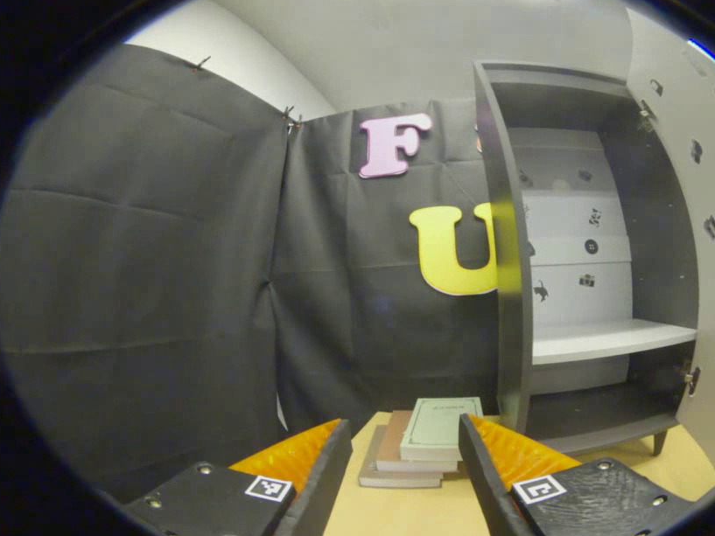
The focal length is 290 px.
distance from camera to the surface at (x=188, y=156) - 73.8 cm.
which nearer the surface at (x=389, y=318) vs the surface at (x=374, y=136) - The surface at (x=389, y=318).
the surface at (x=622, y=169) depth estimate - 44.9 cm.
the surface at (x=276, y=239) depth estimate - 109.8 cm.
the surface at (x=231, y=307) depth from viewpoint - 87.1 cm.
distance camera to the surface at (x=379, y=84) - 223.1 cm.
